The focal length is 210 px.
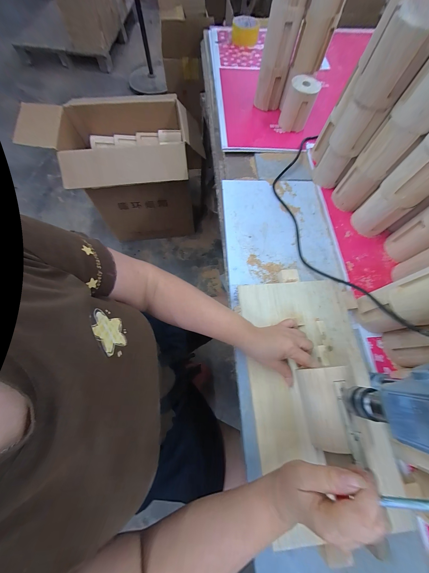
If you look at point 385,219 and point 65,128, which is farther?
point 65,128

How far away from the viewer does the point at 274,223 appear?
0.52 meters

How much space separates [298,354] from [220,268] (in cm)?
91.8

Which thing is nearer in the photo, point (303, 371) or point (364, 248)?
point (303, 371)

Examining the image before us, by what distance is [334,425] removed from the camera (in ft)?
0.90

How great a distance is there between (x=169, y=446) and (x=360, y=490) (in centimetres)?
33.7

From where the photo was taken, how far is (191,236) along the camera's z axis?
1292 millimetres

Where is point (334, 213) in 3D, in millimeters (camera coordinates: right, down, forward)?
(311, -189, 547)

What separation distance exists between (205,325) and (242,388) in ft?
0.51

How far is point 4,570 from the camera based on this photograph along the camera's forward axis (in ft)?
0.41

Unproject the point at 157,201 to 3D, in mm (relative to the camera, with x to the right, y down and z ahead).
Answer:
(-266, -395, 980)

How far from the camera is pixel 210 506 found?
250mm

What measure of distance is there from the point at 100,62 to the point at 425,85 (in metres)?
2.46

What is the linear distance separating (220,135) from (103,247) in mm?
537

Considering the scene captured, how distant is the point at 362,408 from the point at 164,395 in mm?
301

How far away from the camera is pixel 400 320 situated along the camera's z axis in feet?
1.14

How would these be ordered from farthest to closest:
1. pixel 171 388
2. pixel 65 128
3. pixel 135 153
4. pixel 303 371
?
pixel 65 128, pixel 135 153, pixel 171 388, pixel 303 371

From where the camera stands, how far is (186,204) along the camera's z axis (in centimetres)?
102.0

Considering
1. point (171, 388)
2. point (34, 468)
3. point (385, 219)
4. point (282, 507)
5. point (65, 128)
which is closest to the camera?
point (34, 468)

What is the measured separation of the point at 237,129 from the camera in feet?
2.26

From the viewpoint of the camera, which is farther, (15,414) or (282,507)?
(282,507)

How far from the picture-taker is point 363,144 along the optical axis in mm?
449

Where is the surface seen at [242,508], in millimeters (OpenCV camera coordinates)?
(32, 252, 239)
